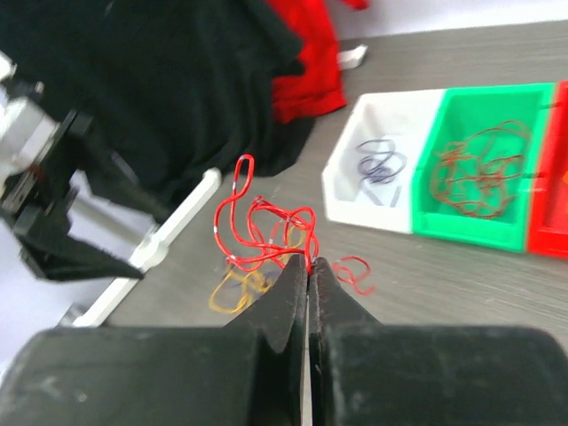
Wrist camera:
Query: Can you tell how far the point at (464, 224) is from the camera, in cm?
Result: The point at (464, 224) sits about 39.4 centimeters away.
Query: the depth at the point at (454, 128), in cm?
Result: Around 46.5 centimeters.
Query: Can you tell how far the point at (463, 125) is from the camera, in cm?
Result: I'd say 48.0 centimeters.
Query: Is the camera more than 200 centimeters away from the point at (185, 229)?
Result: no
Query: How far from the camera would you say the point at (408, 254) is, in cm?
Result: The point at (408, 254) sits about 45.9 centimeters away.
Query: Distance of the point at (11, 206) from the lens, in cm?
Result: 27.8 centimeters, roughly.
Query: Please verify whether the lens is less than 100 centimeters from the point at (551, 67).
Result: yes
Query: how far apart the point at (11, 206) and the point at (551, 67)
(Unit: cm)
Result: I get 61.6 centimeters.
